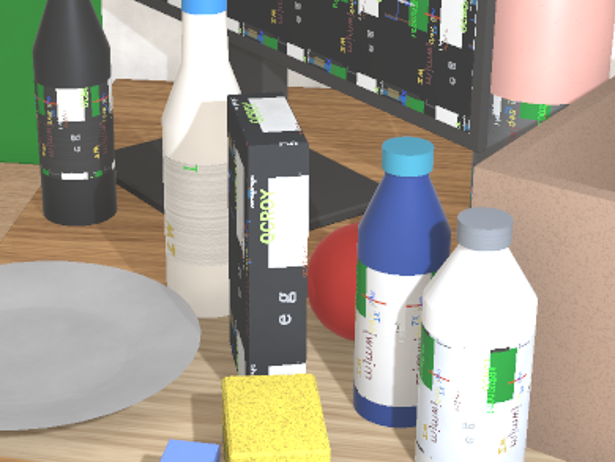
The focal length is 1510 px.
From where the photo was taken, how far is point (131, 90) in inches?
58.10

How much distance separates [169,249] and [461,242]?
28.4 cm

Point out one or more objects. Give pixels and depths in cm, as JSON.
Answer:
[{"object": "plate", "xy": [26, 346], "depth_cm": 100.1}, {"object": "box", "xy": [267, 235], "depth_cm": 88.4}, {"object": "bottle", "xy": [73, 92], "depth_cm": 113.9}]

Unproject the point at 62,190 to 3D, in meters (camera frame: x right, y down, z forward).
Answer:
(-0.192, -0.032, 1.174)

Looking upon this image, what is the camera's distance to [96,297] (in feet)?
3.462

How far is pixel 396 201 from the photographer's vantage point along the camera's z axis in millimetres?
873

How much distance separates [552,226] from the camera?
84.3cm

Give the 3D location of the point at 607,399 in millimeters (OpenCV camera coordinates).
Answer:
(170, 95, 863)

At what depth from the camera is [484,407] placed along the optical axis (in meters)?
0.839

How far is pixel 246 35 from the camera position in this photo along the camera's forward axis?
3.906 ft

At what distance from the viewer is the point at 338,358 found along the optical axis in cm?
100.0

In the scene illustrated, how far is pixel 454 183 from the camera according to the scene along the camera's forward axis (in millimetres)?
1272
